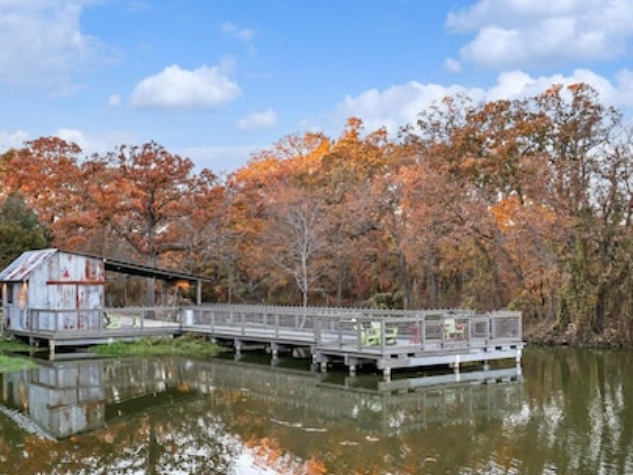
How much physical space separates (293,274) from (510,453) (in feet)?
94.5

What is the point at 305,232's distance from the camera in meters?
38.5

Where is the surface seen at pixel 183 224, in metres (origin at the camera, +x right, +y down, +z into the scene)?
(-6.70, -0.67, 37.68)

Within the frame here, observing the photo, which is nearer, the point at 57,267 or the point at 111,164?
the point at 57,267

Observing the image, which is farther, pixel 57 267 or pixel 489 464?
pixel 57 267

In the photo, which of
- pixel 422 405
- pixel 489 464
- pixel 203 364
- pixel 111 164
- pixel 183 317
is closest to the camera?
pixel 489 464

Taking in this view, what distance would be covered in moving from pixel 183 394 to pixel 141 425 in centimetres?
386

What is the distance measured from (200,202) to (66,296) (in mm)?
9334

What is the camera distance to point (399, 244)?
135ft

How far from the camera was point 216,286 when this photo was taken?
44.2 meters

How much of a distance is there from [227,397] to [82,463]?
679cm

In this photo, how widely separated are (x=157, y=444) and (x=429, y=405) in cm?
703

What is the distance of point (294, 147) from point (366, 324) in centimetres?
2931

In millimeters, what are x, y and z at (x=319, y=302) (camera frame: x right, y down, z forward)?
(169, 3970, 46157)

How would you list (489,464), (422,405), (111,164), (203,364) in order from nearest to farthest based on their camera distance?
(489,464) < (422,405) < (203,364) < (111,164)

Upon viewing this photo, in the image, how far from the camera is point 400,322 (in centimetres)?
2261

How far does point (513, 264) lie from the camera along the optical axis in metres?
38.7

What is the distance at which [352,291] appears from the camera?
47017mm

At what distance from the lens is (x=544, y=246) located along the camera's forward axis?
1451 inches

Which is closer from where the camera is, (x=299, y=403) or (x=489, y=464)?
(x=489, y=464)

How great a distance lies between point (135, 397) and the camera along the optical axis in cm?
1944

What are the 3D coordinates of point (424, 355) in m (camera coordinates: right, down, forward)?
(3.21, 3.54, 22.82)

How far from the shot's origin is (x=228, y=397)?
19.4 m
